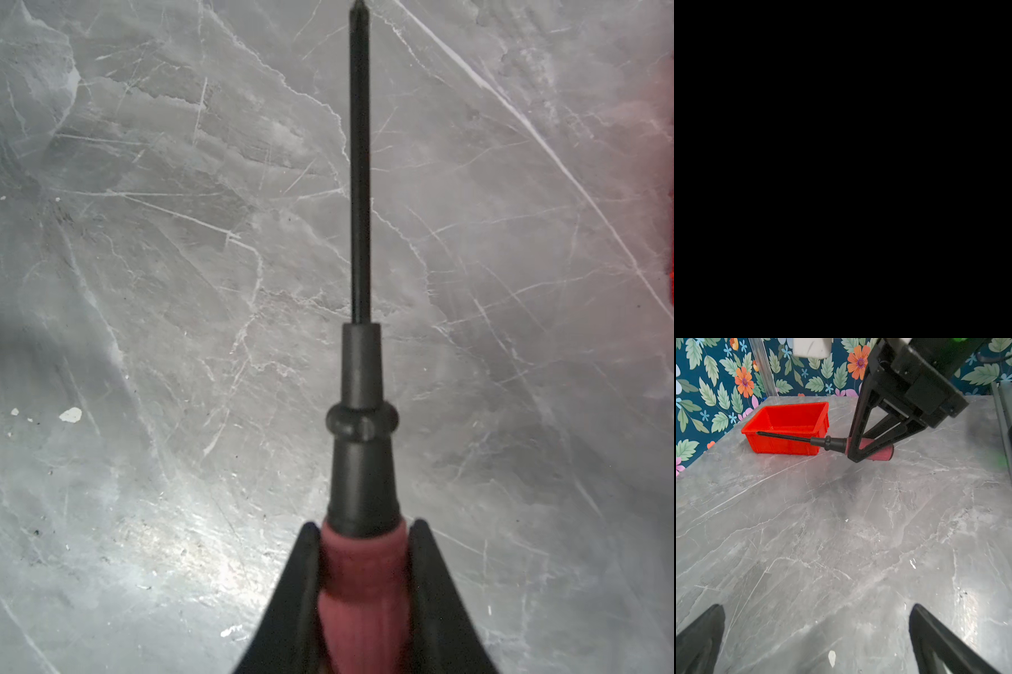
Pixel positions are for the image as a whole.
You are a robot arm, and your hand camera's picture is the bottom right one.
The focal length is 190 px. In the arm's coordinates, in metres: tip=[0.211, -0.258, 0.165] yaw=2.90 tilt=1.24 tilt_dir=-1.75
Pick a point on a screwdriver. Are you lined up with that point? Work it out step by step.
Screwdriver: at (827, 443)
Where the gripper would land, going straight down: (850, 657)
Gap right in the picture ≈ 0.003 m
Gap up in the picture ≈ 0.181 m
Picture right, in the arm's axes = (cos(yaw), sin(yaw)) = (cos(2.90), sin(2.90)) = (-0.971, 0.239)
Picture up, in the arm's axes = (-sin(yaw), cos(yaw)) = (-0.239, -0.971)
Move = gap right × picture right + gap up × picture up = 0.003 × (-0.971, 0.239) + 0.181 × (-0.239, -0.971) = (-0.046, -0.175) m
New position = tip + move = (0.211, -0.258) + (-0.046, -0.175) = (0.165, -0.433) m
Length of the move = √((-0.046)² + (-0.175)²) = 0.181 m
Lined up (within 0.02 m)? 0.181 ≥ 0.02, so no
